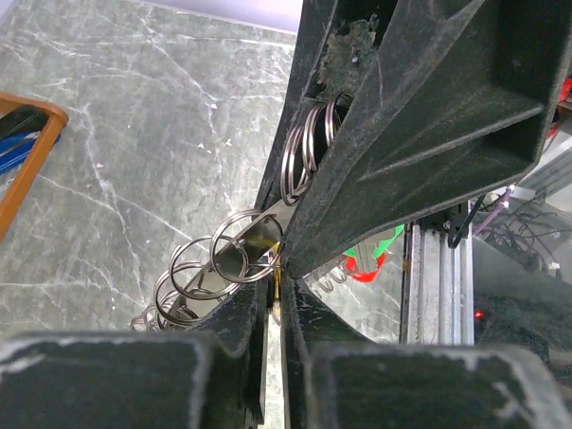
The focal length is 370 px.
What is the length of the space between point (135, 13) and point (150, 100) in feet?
0.660

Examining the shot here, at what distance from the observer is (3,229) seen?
463mm

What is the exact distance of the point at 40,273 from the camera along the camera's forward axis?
1.502ft

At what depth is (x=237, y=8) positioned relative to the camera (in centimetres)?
69.8

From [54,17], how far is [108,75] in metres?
0.166

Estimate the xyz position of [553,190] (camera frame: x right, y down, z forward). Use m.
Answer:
(0.533, -0.047, 0.742)

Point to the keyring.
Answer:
[246,279]

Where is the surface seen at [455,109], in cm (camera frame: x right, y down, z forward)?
(4.5, -2.8, 9.8)

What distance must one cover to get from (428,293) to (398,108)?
47.4 centimetres

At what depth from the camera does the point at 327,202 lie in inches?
3.82

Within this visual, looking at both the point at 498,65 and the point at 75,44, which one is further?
the point at 75,44

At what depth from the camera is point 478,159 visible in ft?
0.372

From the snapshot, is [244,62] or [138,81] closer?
[138,81]

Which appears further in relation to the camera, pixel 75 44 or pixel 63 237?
pixel 75 44

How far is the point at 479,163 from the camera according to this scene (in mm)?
113

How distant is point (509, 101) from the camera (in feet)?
0.318

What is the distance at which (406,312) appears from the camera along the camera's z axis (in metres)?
0.492

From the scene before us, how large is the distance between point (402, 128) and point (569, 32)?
0.124ft
